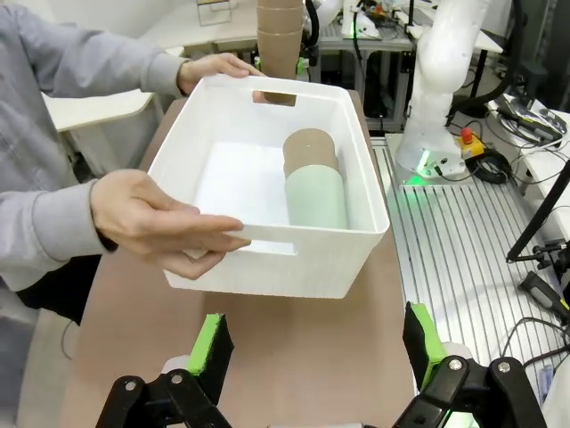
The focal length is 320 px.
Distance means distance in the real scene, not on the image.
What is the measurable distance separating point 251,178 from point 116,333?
37.3 centimetres

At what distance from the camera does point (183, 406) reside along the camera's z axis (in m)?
0.079

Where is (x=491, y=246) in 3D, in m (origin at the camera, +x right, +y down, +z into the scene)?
(0.533, 0.067, 0.725)

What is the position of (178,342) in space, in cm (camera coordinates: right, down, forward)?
(-18.2, 20.5, 49.8)

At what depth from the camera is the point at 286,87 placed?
1.703ft

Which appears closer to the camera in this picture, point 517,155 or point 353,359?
point 353,359

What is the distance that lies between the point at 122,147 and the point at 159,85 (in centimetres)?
185.3

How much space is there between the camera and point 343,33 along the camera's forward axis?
5.751ft

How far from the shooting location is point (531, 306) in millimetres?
605

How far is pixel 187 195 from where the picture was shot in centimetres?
45.1

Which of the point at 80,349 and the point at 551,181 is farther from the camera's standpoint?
the point at 551,181

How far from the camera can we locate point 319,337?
493mm

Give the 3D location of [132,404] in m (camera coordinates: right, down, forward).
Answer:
(-0.046, 0.055, 0.078)

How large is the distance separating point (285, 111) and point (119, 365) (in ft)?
1.758

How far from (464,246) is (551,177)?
381mm

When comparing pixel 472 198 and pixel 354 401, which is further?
pixel 472 198

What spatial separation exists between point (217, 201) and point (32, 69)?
46.4 cm

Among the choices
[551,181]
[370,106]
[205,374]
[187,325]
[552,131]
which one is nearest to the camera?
[205,374]

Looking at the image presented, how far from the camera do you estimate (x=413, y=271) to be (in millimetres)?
703

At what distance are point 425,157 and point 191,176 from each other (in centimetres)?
66.4

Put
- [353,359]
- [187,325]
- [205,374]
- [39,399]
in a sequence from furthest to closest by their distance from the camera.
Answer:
[39,399] → [187,325] → [353,359] → [205,374]

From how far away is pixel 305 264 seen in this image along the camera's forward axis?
33.7cm

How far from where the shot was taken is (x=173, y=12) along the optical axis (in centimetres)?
246.1
